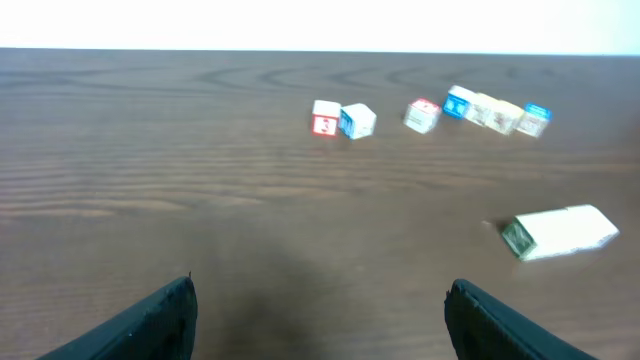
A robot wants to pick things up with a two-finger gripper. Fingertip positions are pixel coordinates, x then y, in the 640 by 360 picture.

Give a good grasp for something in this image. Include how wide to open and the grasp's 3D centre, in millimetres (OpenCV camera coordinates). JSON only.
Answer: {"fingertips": [[307, 119], [377, 131]], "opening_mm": 88, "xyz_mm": [25, -69, 408]}

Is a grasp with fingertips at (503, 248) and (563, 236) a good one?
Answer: No

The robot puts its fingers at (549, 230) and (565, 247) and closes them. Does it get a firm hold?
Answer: No

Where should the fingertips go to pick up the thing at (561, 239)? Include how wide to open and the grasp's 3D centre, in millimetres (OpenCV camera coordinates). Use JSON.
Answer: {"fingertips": [[509, 220], [607, 260]], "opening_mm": 87, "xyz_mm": [223, 56, 307]}

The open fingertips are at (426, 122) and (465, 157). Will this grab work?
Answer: No

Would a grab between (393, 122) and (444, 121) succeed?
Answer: Yes

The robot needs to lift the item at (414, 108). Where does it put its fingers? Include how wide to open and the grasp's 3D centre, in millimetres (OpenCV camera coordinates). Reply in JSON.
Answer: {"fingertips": [[404, 113], [436, 131]], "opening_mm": 51, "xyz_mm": [129, -78, 430]}

